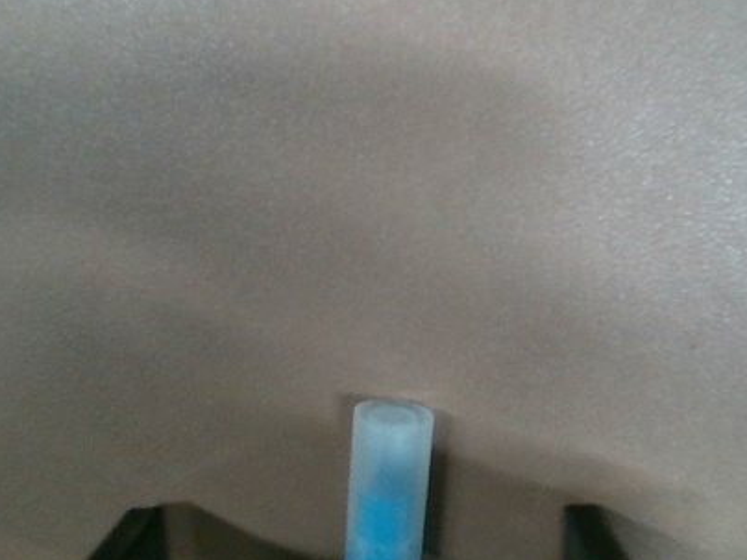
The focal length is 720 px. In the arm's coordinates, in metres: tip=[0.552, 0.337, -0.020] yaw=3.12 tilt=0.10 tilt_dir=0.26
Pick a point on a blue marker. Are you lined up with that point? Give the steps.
Blue marker: pixel (379, 557)
Where the gripper would land: (364, 522)
Offset right in the picture ≈ 0.008 m
Offset up in the picture ≈ 0.008 m (measured parallel to the ground, though from here the point appears below the landing spot)
Picture right, in the arm's axes = (cos(yaw), sin(yaw)) = (cos(3.12), sin(3.12)) = (-1.000, 0.022)
Picture up, in the arm's axes = (-sin(yaw), cos(yaw)) = (-0.022, -1.000)
Move = offset right × picture right + offset up × picture up = 0.008 × (-1.000, 0.022) + 0.008 × (-0.022, -1.000) = (-0.008, -0.008) m
Target = tip + move = (0.552, 0.337) + (-0.008, -0.008) = (0.544, 0.329) m
Distance to move = √((-0.008)² + (-0.008)²) = 0.011 m
Lined up (within 0.02 m)? 0.011 < 0.02, so yes
